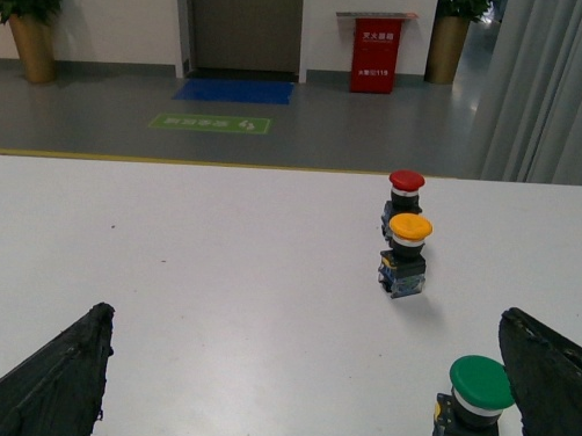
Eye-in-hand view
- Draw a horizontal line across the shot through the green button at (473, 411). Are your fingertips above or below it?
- above
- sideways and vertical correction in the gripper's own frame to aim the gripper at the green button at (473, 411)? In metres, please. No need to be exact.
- right 0.11 m, down 0.14 m
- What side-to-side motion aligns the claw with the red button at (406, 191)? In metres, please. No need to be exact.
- right 0.14 m
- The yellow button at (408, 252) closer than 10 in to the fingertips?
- no
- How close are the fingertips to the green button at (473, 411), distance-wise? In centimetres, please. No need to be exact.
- 19 cm
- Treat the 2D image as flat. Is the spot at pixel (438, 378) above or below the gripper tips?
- below
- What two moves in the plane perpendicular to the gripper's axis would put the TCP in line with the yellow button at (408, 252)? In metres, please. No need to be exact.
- right 0.12 m, down 0.16 m
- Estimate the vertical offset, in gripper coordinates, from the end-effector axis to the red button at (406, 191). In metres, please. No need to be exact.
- down 0.15 m
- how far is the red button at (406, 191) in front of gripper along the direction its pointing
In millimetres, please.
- 357 mm
